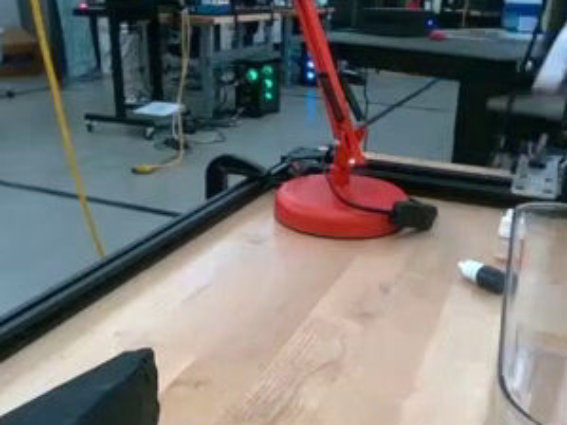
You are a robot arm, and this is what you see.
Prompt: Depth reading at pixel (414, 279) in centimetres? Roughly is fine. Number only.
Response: 52

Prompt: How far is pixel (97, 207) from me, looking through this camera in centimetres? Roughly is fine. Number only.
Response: 301

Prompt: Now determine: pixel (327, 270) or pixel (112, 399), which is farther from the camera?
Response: pixel (327, 270)

